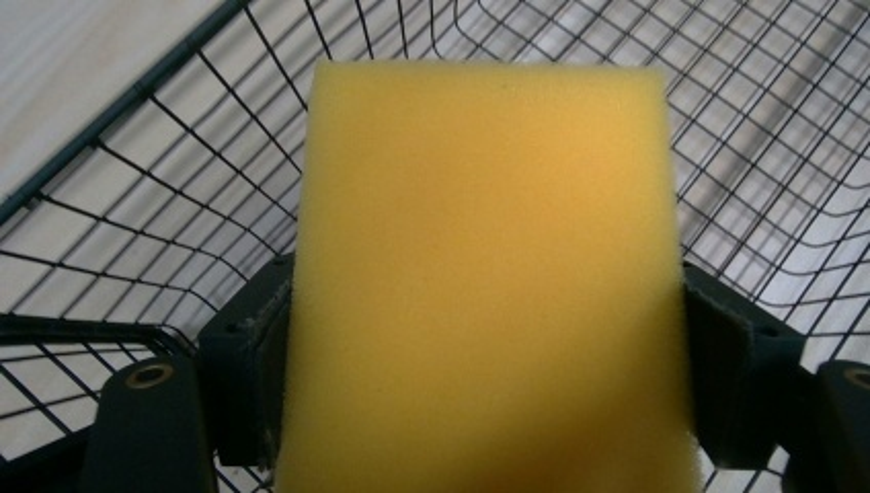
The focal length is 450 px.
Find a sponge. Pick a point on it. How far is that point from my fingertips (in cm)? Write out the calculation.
Where the fingertips would meet: at (473, 276), depth ≈ 11.4 cm
Sponge: at (483, 278), depth ≈ 7.4 cm
Ahead = object depth - fingertip depth = 7.4 - 11.4 = -4.0 cm
Right of the fingertips ≈ -0.2 cm
Down from the fingertips ≈ -0.2 cm
Total distance = √(ahead² + right² + down²) = √((-4.0)² + (-0.2)² + (-0.2)²) = 4.0 cm
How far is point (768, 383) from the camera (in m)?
0.07
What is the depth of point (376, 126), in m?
0.08
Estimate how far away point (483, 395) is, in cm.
7.1
